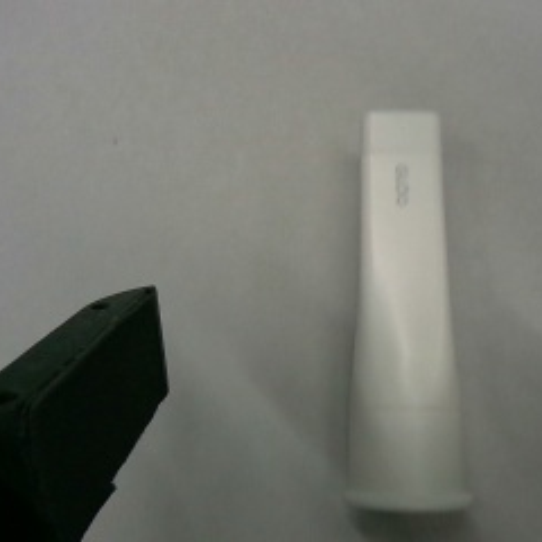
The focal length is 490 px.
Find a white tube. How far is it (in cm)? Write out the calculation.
Location: (403, 328)
Opposite edges: (408, 111), (408, 511)
Span in pixels = 511 - 111 = 400 px
Actual span ≈ 8.9 cm
Depth = focal length * actual span / span in pixels = 490 * 8.9 / 400 = 10.9 cm
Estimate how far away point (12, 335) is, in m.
0.12
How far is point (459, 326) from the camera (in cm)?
12.3
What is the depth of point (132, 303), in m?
0.08
